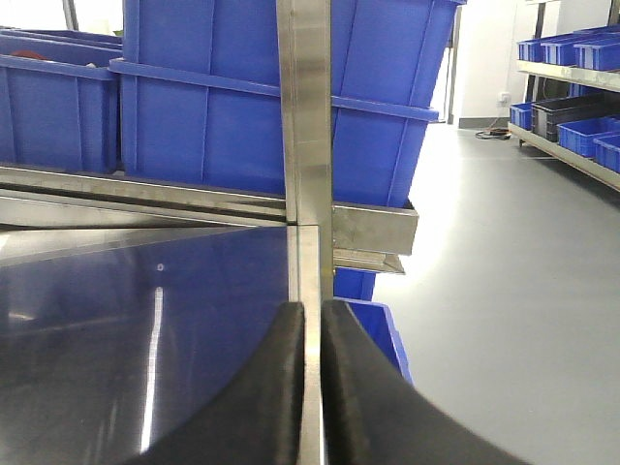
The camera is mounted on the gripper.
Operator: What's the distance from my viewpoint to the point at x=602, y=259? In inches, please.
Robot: Around 89.9 in.
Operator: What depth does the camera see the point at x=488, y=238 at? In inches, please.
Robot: The camera is 99.5 in from the point at x=488, y=238.
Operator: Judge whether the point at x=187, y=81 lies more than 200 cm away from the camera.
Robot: No
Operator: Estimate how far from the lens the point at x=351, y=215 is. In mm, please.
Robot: It's 717 mm away.
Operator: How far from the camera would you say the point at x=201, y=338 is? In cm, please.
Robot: About 41.4 cm.
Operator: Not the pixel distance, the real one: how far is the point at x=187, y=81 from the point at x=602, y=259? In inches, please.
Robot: Straight line: 89.4 in.
